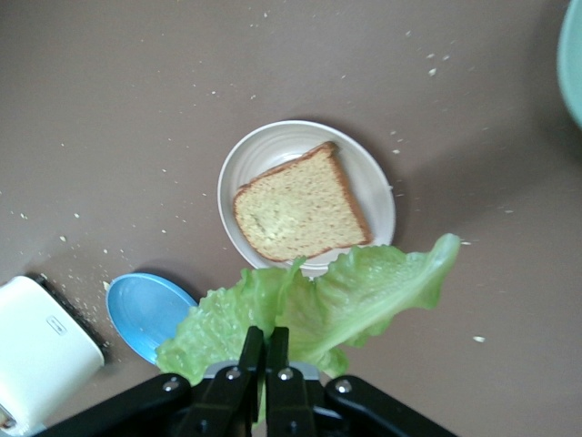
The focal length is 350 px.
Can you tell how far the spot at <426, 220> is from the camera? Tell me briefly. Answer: It's about 365 mm away.
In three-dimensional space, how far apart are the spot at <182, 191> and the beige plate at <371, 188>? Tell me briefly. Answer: About 247 mm apart.
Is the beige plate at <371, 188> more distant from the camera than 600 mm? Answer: no
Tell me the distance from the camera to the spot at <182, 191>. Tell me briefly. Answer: Maybe 461 mm.
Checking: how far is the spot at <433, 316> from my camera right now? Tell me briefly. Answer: That's 410 mm.
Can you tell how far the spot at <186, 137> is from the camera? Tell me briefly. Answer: I'd estimate 422 mm.
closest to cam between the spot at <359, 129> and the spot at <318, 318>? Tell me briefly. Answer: The spot at <318, 318> is the nearer one.
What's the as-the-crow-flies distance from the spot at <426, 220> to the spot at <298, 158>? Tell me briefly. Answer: Roughly 147 mm in a straight line.
